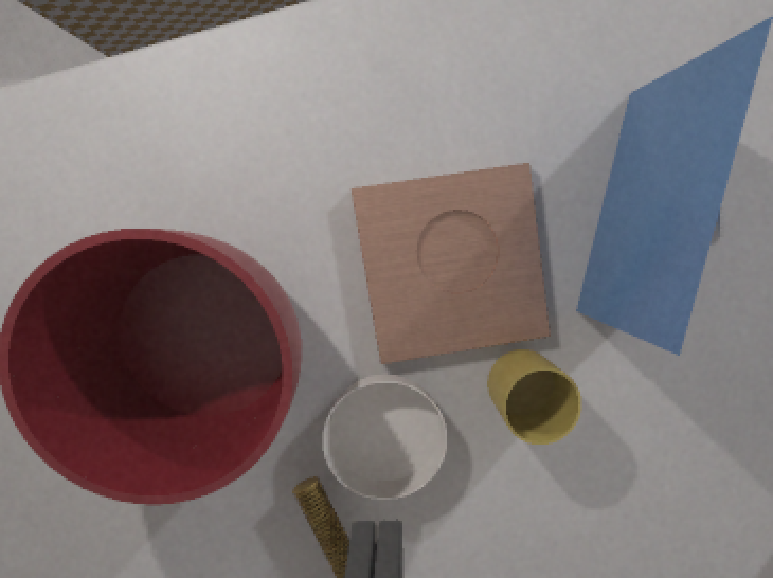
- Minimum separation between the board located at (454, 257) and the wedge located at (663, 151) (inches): 1
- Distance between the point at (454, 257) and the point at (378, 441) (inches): 5
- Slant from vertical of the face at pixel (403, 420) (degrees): 90
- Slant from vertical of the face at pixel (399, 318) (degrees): 90
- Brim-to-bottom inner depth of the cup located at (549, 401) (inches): 2
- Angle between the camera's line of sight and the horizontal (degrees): 85
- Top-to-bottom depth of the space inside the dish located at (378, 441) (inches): 1
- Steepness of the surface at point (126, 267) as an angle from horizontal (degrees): 79
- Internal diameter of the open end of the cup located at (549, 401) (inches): 2
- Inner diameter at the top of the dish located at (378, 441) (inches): 3
